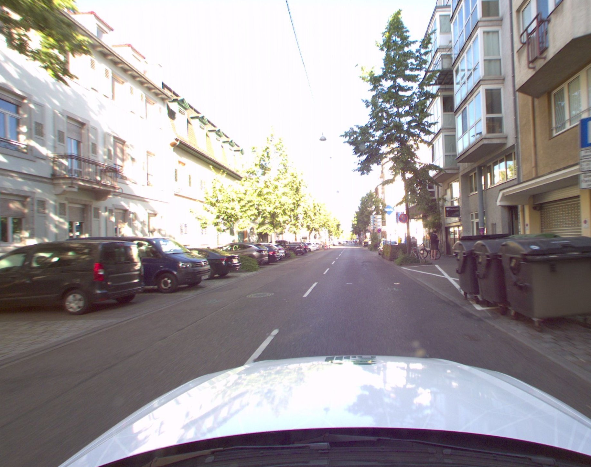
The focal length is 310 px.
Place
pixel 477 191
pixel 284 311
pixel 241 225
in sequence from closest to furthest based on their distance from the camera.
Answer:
pixel 284 311
pixel 477 191
pixel 241 225

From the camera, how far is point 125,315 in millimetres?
8057

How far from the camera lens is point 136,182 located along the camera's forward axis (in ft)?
65.6

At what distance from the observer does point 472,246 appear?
20.8ft

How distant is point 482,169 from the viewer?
17067 mm

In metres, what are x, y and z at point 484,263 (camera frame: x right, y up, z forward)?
(3.71, -0.58, 5.60)

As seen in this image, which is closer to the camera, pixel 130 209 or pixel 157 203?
pixel 130 209

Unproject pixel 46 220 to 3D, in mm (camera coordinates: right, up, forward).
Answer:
(-9763, 491, 14472)

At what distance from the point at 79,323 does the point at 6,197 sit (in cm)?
888

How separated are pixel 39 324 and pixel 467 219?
2009 cm

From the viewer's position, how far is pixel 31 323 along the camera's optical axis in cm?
761

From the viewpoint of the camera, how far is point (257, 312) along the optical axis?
694cm

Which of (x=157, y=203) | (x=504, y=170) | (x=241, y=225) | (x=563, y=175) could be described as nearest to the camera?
(x=563, y=175)

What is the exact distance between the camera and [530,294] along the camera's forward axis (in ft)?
14.4

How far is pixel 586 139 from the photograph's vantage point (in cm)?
534

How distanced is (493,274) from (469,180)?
52.3 ft

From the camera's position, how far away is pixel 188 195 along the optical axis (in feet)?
84.4

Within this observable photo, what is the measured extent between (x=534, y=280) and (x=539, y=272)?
0.53ft

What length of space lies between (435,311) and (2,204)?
15248 mm

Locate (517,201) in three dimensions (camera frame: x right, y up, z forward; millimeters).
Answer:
(9193, 1330, 11618)

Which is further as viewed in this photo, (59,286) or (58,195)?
(58,195)

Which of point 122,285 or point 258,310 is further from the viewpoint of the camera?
point 122,285

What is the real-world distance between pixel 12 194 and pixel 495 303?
54.2 feet
